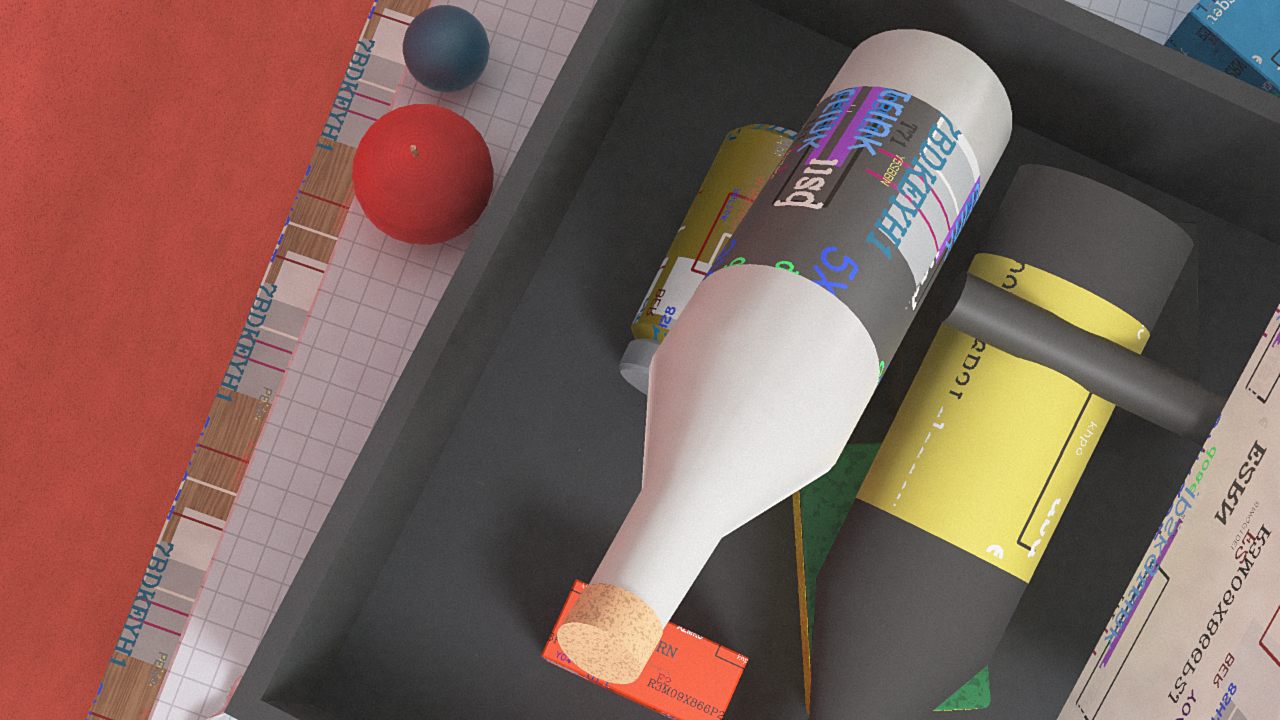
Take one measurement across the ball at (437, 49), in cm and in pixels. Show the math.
Actual span ≈ 3.8 cm
Edge pixels: (403, 49), (488, 49)
Span in pixels = 488 - 403 = 85 px
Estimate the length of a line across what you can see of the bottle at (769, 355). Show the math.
Actual span ≈ 7.4 cm
Edge pixels: (688, 303), (861, 414)
Span in pixels = sqrt((861 - 688)^2 + (414 - 303)^2) = 206 px
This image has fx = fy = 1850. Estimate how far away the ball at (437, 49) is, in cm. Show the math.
Depth = focal length * actual span / span in pixels = 1850 * 3.8 / 85 = 82.7 cm
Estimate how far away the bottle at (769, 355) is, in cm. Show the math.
Depth = focal length * actual span / span in pixels = 1850 * 7.4 / 206 = 66.5 cm
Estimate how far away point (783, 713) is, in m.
0.812
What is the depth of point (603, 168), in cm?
86.1
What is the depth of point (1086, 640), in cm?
81.9
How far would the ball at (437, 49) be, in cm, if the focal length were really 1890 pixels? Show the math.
Depth = focal length * actual span / span in pixels = 1890 * 3.8 / 85 = 84.5 cm
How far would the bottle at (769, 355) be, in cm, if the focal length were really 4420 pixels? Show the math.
Depth = focal length * actual span / span in pixels = 4420 * 7.4 / 206 = 158.8 cm
